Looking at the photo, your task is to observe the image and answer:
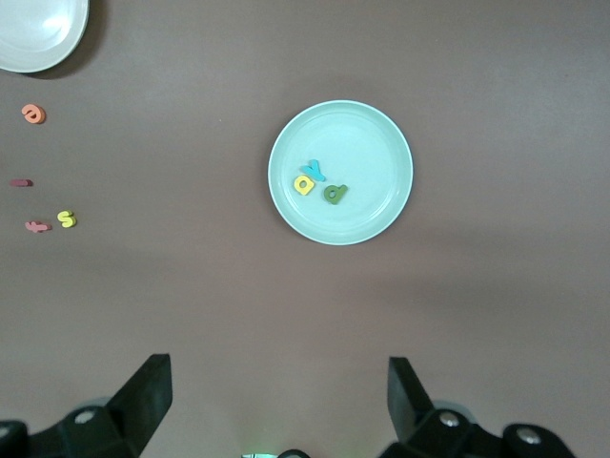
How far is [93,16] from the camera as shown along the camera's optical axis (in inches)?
19.33

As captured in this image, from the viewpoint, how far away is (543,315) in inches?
22.60

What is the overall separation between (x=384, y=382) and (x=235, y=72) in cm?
53.4

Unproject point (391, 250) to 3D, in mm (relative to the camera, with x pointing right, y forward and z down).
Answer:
(126, 557, 30)

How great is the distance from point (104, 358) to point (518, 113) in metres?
0.75

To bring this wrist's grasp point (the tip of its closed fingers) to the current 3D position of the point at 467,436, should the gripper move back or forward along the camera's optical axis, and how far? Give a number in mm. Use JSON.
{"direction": "back", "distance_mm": 66}

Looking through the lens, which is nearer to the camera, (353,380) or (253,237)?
(253,237)

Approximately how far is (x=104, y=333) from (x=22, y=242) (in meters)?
0.19

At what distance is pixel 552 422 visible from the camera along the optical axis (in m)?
0.62

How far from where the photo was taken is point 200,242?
566 millimetres

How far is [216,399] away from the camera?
2.087 ft

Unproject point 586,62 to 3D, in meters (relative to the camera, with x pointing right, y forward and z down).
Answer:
(0.370, 0.484, -0.222)

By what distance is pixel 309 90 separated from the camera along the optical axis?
505 millimetres

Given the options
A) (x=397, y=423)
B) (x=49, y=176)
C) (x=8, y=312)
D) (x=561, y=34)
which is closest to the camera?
(x=397, y=423)

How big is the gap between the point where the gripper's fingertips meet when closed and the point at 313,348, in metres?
0.46

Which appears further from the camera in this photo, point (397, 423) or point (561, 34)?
point (561, 34)

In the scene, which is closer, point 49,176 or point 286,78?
point 286,78

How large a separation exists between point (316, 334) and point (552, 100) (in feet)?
1.57

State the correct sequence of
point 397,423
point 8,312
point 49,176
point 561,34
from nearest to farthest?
point 397,423 → point 561,34 → point 49,176 → point 8,312

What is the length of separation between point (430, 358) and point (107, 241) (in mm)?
548

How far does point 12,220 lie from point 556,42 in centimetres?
82.2

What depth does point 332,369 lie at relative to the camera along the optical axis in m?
0.61

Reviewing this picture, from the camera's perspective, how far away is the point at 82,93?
20.31 inches

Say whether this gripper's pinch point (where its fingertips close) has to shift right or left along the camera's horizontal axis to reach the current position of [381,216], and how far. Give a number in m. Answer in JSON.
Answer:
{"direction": "right", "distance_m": 0.118}

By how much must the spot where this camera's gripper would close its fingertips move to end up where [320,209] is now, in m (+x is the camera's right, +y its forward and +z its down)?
(0.030, 0.377, -0.091)

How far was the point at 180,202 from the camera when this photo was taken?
551 mm

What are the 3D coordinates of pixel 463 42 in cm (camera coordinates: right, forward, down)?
(20.6, 48.3, -24.8)
